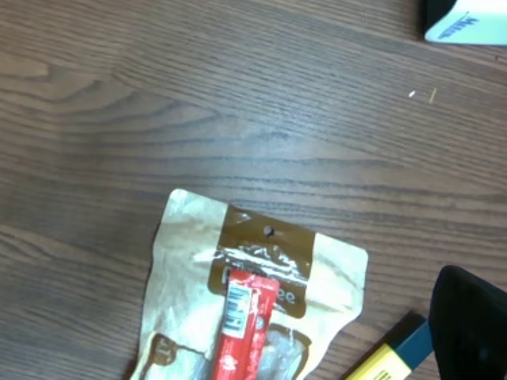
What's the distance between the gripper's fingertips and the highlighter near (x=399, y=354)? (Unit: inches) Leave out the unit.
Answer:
11.5
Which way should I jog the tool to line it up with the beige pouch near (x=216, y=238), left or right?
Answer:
right
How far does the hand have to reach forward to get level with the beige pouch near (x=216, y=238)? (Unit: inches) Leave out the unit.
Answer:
7.1
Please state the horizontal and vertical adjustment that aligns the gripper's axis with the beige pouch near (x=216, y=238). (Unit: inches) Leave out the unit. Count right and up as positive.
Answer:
(0.7, -5.2)
